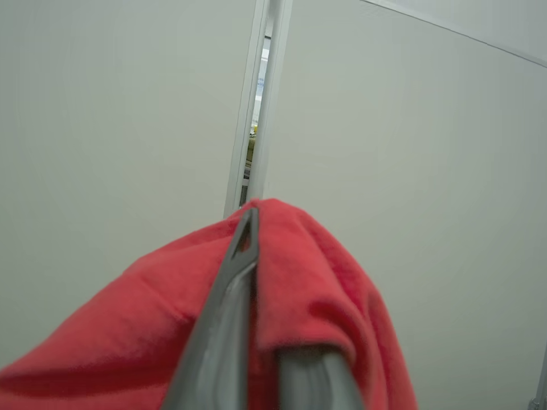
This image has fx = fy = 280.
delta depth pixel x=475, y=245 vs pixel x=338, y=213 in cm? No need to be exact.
12

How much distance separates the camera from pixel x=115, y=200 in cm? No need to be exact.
53

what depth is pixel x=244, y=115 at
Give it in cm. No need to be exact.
60

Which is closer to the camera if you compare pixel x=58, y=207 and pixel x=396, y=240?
pixel x=58, y=207

